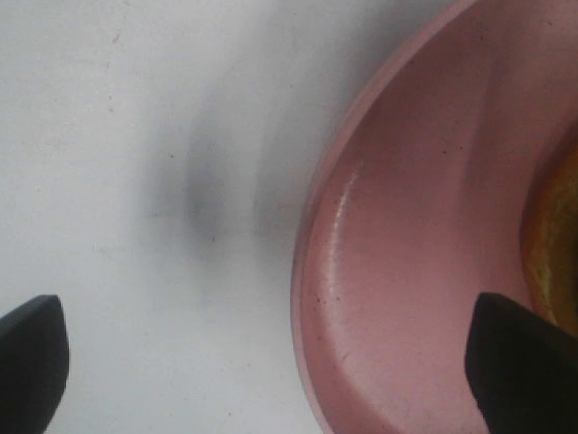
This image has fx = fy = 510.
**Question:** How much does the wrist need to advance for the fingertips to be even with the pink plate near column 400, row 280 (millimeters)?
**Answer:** Approximately 62 mm

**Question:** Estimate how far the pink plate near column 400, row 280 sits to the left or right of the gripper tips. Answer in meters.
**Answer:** Right: 0.05 m

